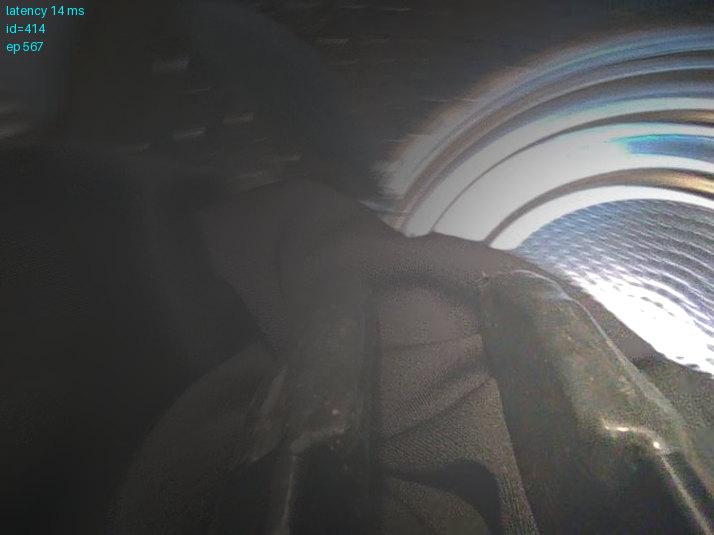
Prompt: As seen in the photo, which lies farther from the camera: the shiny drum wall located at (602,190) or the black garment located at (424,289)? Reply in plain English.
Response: Farther: the shiny drum wall

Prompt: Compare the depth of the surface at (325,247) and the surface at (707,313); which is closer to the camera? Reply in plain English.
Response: The surface at (325,247) is closest.

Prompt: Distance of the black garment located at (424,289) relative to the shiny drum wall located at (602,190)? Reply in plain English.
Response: Around 43.5 cm, point to point.

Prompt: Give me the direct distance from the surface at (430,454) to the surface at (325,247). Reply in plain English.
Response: ~5.1 cm

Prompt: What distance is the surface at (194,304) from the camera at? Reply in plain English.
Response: Approximately 10.5 cm.

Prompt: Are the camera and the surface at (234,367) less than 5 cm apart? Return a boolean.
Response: False

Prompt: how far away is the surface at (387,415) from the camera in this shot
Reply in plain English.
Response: Estimated at 8.5 cm.

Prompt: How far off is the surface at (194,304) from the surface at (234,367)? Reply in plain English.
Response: It's about 2.3 cm.

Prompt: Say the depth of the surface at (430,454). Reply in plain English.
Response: Looks like 8.2 cm.

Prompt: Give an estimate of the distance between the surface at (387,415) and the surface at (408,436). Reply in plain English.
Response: Straight line: 0.5 cm.

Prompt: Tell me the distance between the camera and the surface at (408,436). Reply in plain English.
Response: It's roughly 8.4 cm from the lens.

